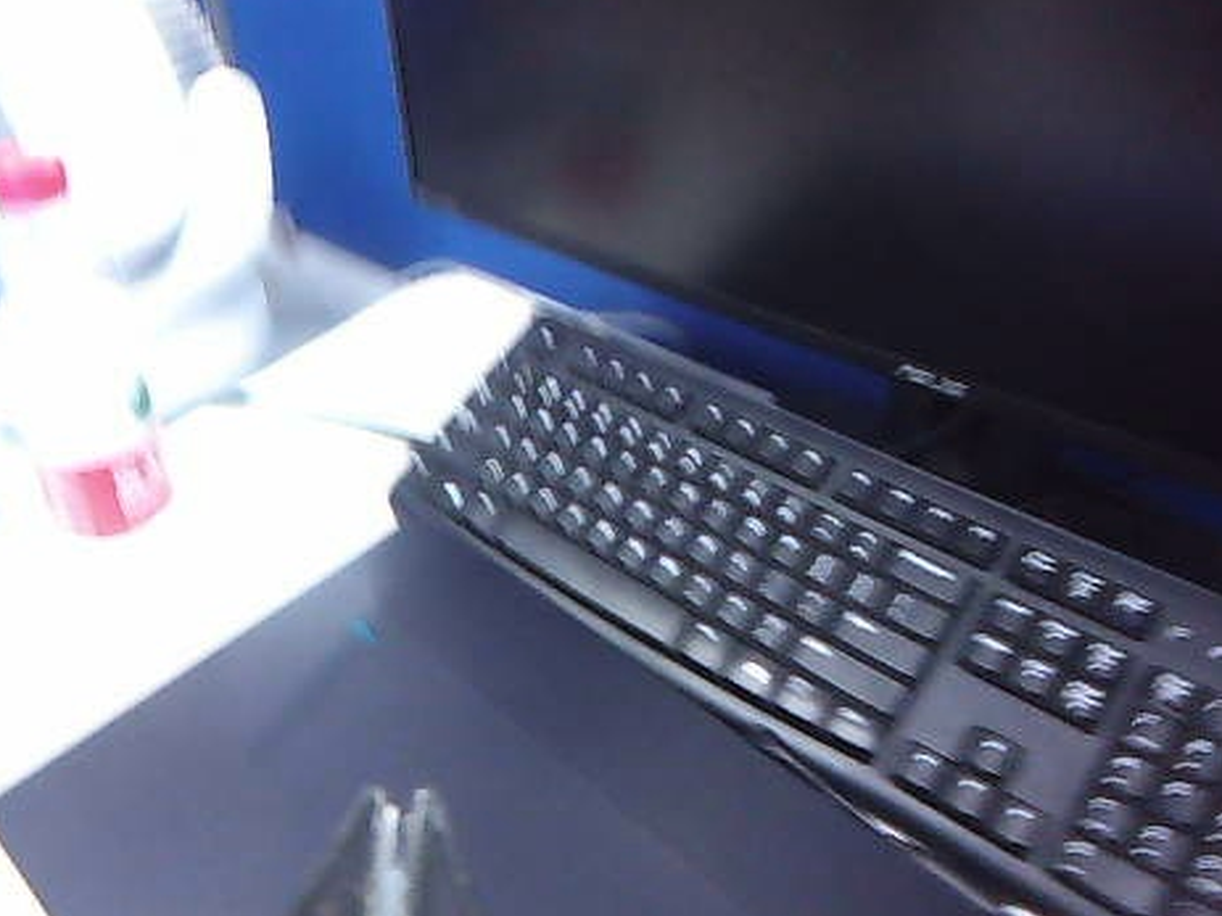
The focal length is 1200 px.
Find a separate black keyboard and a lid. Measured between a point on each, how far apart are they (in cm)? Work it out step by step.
Separate black keyboard: pixel (1107, 743), depth ≈ 46.5 cm
Lid: pixel (27, 180), depth ≈ 51.0 cm
Offset in the image plane ≈ 48.8 cm
Depth offset = 51.0 - 46.5 = 4.5 cm
Distance = √(offset in the image plane² + depth offset²) = √(48.8² + 4.5²) = 49.0 cm
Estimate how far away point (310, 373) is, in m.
0.759
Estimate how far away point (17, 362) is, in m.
0.536
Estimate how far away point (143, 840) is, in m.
0.465
